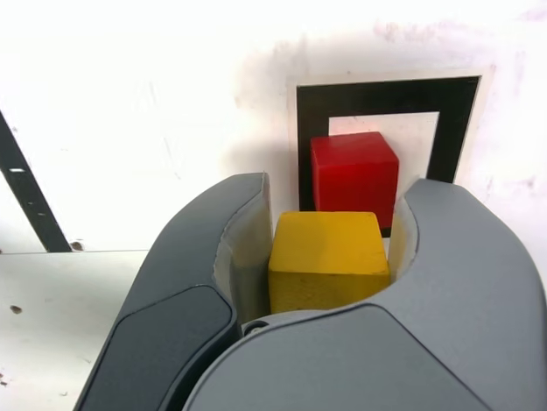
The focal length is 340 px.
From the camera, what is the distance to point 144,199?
0.23 meters

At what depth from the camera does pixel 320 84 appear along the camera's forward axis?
18.4cm

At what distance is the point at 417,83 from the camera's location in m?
0.18

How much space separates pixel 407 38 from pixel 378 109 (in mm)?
37

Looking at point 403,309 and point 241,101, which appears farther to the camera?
point 241,101

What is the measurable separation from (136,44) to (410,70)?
14.3cm

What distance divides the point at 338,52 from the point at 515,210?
0.16 m

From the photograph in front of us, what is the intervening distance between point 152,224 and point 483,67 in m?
0.22

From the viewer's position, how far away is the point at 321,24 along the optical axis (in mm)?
169

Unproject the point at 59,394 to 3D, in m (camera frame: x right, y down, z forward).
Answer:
(-0.232, 0.206, 0.364)

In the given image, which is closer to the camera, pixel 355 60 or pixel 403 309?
pixel 403 309

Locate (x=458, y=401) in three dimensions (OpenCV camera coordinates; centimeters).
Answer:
(2.6, 2.8, 4.8)

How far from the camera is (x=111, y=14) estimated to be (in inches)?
6.59

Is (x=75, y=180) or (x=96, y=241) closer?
(x=75, y=180)

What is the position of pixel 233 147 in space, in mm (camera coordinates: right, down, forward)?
(-24, -34, 205)

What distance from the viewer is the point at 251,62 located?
0.18 m

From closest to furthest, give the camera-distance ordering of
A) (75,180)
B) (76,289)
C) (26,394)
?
(75,180) → (76,289) → (26,394)

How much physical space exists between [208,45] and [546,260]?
0.27 metres

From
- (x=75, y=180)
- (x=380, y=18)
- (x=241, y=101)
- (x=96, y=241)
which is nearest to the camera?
(x=380, y=18)

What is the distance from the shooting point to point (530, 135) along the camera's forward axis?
19.7 cm

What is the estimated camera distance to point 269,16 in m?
0.17

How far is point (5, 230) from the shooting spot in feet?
0.79

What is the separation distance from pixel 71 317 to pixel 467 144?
13.11 inches
